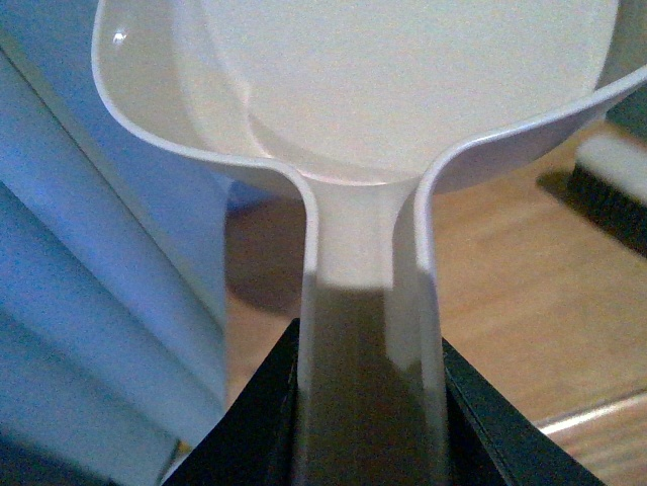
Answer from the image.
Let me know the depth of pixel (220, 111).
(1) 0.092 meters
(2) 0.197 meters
(2)
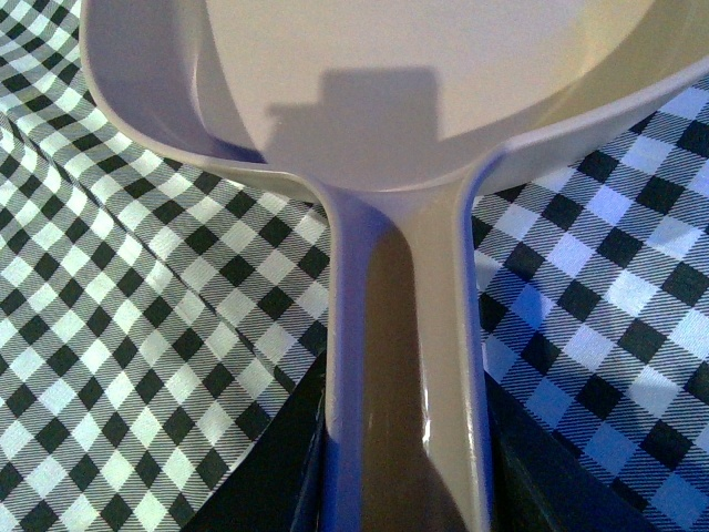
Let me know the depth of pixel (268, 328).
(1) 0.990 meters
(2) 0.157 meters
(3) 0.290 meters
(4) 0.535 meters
(2)
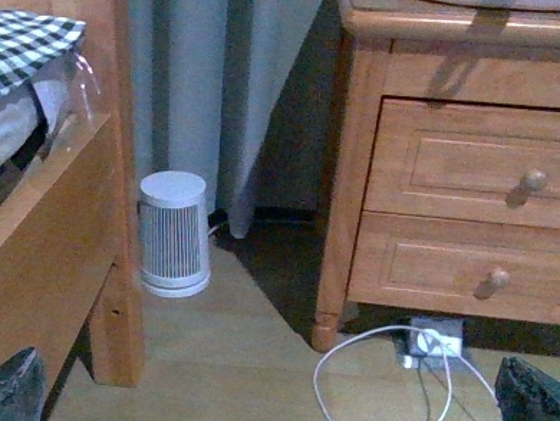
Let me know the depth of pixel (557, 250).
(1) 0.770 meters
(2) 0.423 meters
(1)
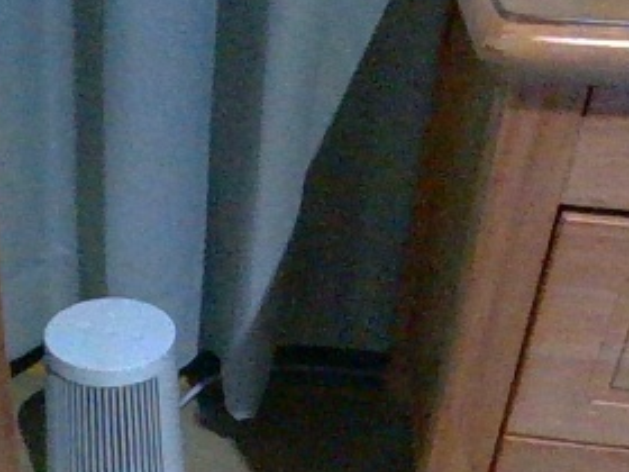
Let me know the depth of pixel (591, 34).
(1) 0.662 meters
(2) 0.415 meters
(2)
